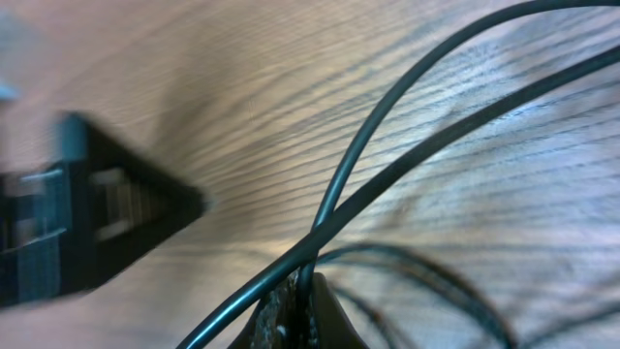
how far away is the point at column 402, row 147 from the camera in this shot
18.4 cm.
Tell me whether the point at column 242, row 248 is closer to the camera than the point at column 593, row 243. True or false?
False.
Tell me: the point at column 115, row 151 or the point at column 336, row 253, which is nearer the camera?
The point at column 115, row 151.
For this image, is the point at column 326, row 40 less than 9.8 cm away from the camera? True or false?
False.
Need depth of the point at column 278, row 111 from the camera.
22.7 cm.
